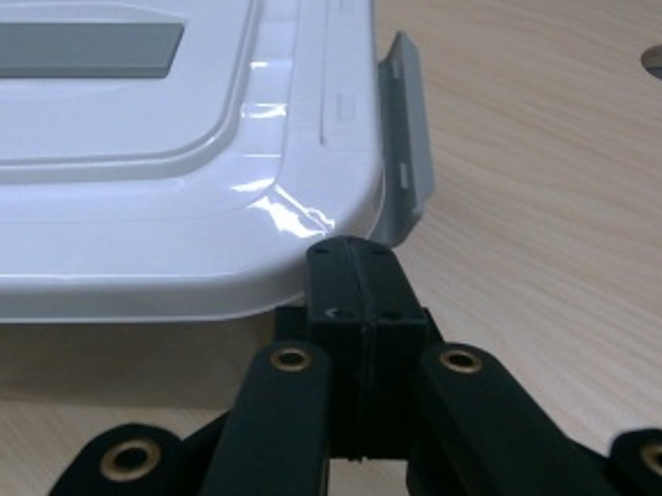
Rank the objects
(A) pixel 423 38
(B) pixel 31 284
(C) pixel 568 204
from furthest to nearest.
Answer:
(A) pixel 423 38
(C) pixel 568 204
(B) pixel 31 284

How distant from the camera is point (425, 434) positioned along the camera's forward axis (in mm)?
74

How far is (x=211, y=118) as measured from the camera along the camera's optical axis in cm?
12.9

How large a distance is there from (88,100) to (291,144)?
0.063m

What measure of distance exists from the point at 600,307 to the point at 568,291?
0.015m

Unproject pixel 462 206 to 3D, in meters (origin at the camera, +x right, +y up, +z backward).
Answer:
(0.071, 0.023, -0.278)

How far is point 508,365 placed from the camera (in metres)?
0.224

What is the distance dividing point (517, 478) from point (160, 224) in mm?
79

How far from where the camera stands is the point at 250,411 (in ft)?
0.199

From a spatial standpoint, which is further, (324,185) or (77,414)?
(77,414)

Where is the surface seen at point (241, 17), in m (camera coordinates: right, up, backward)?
(-0.031, 0.080, -0.169)

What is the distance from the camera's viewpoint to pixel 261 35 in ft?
0.554

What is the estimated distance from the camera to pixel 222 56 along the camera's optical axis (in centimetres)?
15.6

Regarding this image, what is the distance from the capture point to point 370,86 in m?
0.147

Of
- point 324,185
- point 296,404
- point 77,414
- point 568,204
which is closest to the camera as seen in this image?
point 296,404

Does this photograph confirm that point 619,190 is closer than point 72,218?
No

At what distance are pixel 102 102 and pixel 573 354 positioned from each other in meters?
0.212

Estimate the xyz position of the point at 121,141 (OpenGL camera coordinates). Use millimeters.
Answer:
(-53, 27, -121)

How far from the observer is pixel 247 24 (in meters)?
0.167

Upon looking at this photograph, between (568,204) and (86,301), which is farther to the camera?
(568,204)

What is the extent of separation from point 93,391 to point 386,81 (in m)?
0.172

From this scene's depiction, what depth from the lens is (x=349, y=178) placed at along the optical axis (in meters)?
0.115

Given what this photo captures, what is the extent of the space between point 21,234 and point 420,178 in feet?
0.321
